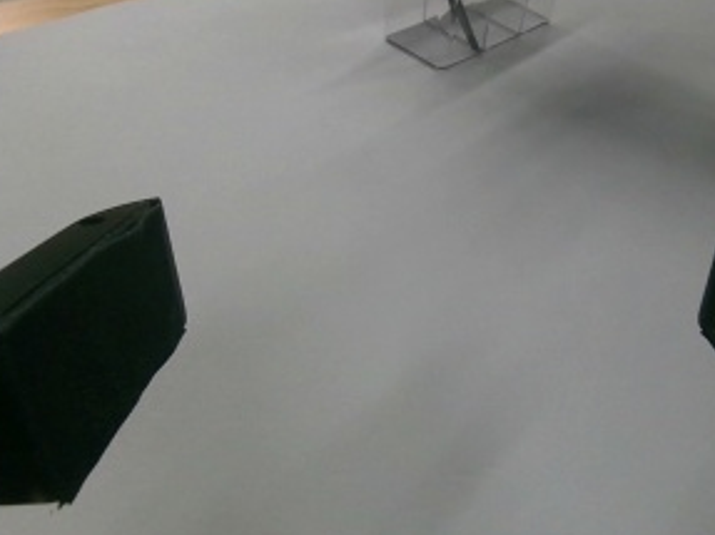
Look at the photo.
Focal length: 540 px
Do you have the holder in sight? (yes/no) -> yes
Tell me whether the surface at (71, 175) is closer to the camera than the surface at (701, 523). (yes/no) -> no
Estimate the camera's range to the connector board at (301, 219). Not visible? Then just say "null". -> null
